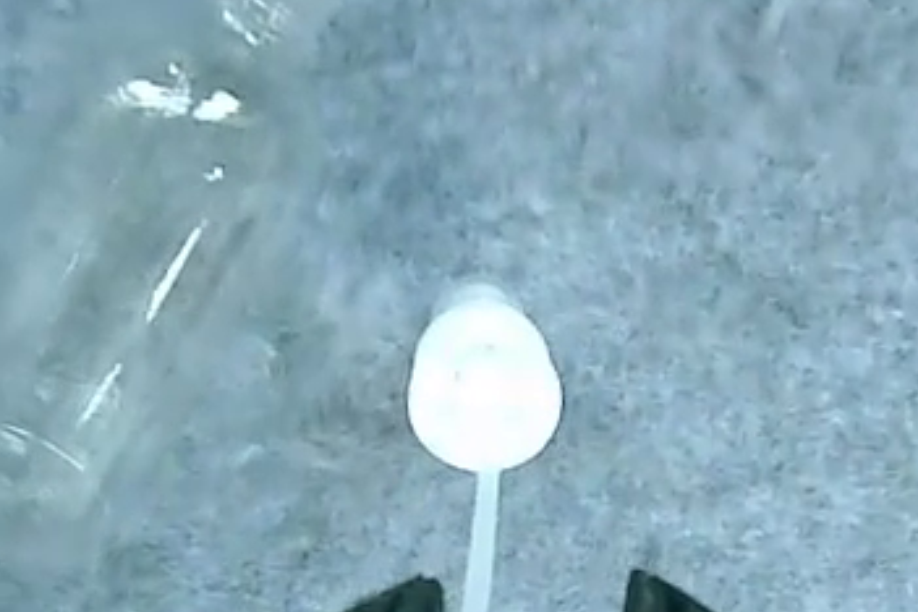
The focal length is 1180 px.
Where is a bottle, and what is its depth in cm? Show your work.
Position in the image: (145, 218)
Opposite edges: (1, 183), (239, 315)
Span in the image = √((239 − 1)² + (315 − 183)²) = 272 px
Actual span ≈ 4.6 cm
Depth = focal length × actual span ÷ span in the image = 1180 × 4.6 ÷ 272 = 20.0 cm
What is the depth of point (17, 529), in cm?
23.4
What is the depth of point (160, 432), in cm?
22.5
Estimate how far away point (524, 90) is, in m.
0.199
